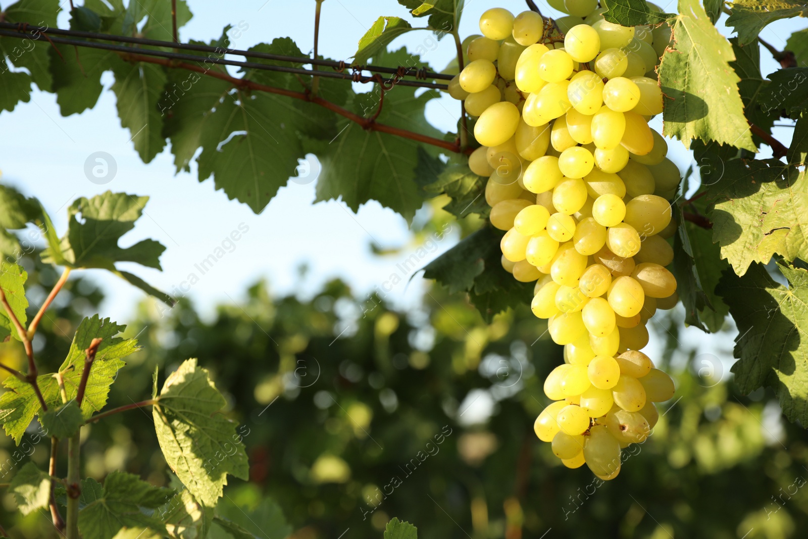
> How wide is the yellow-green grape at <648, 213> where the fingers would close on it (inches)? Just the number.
0.8
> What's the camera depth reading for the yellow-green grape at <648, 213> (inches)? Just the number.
16.0
